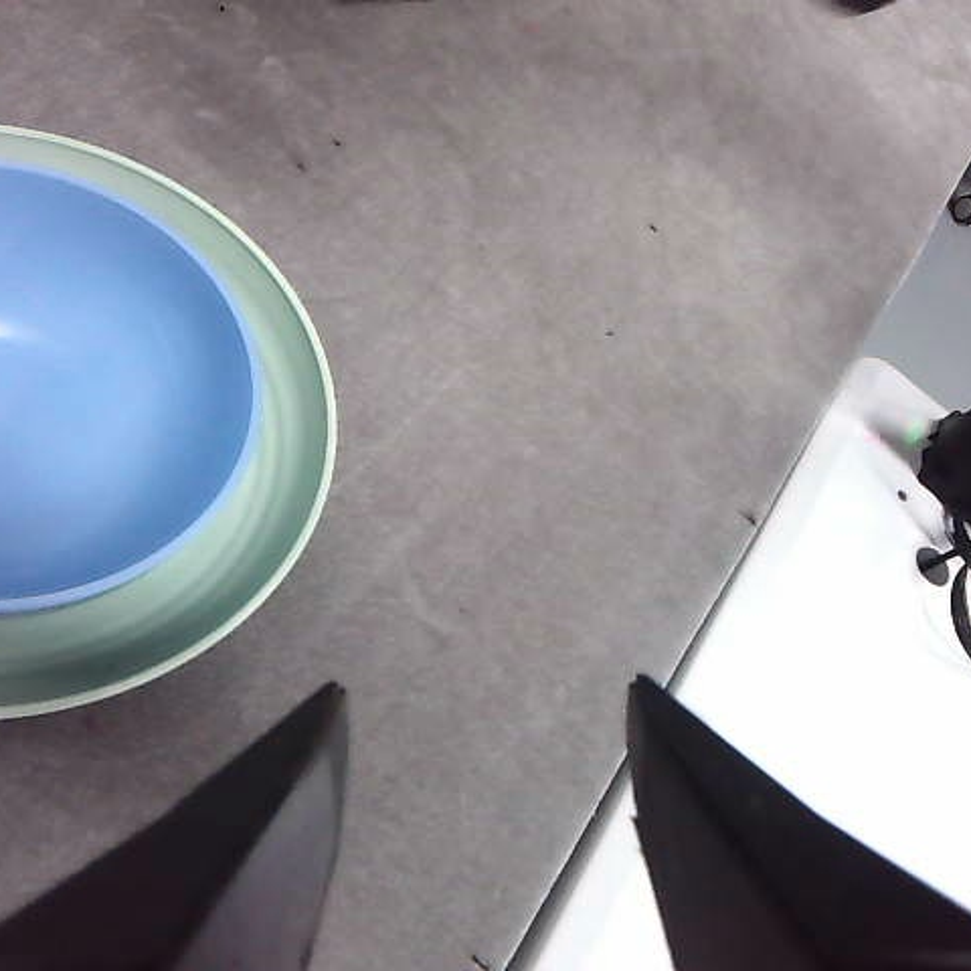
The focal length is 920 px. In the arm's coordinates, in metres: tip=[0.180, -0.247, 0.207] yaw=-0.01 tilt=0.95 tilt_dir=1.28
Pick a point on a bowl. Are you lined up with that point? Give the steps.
Bowl: pixel (11, 385)
Where the gripper would land if lowered vertically: (272, 893)
Offset right in the image ≈ -0.103 m
Offset up in the image ≈ 0.146 m
Image right, in the arm's axes = (cos(yaw), sin(yaw)) = (cos(-0.01), sin(-0.01)) = (1.000, -0.010)
Image up, in the arm's axes = (-sin(yaw), cos(yaw)) = (0.010, 1.000)
Move = offset right × image right + offset up × image up = -0.103 × (1.000, -0.010) + 0.146 × (0.010, 1.000) = (-0.102, 0.147) m
New position = tip + move = (0.180, -0.247) + (-0.102, 0.147) = (0.078, -0.100) m
Distance to move = √((-0.102)² + 0.147²) = 0.179 m
Lined up (within 0.02 m)? 0.179 ≥ 0.02, so no
